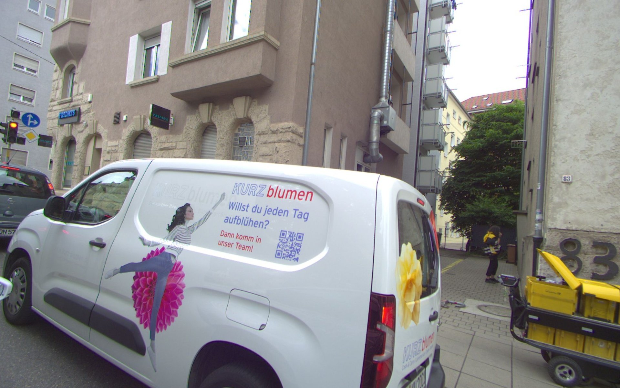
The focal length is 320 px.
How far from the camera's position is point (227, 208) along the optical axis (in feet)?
6.73

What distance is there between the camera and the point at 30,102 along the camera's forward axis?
3146 cm

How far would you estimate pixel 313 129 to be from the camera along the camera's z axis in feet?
27.5

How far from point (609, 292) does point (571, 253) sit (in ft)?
3.85

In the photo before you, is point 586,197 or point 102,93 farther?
point 102,93

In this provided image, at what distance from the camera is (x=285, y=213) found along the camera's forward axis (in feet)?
5.62

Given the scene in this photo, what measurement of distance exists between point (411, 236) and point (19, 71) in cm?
3913

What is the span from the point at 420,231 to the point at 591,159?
14.3 feet

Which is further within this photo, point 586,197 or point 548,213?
point 548,213

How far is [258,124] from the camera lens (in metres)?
8.22

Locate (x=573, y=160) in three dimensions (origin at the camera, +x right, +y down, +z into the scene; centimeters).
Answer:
(394, -61, 478)

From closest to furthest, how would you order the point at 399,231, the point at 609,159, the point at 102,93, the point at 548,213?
the point at 399,231, the point at 609,159, the point at 548,213, the point at 102,93

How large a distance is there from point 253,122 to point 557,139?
21.1 feet

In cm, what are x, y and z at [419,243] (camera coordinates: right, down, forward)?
(67, 24, 197)

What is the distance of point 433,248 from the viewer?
83.8 inches

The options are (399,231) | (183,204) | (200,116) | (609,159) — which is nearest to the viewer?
(399,231)

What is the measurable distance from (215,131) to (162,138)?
2189 millimetres

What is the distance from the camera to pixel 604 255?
4.46 meters

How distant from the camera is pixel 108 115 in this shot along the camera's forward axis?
12.5 meters

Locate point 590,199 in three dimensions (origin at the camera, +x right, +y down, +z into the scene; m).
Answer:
(4.06, -0.05, 4.65)

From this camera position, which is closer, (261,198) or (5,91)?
(261,198)

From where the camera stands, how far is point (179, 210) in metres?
2.27

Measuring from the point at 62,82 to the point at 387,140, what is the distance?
15155 millimetres
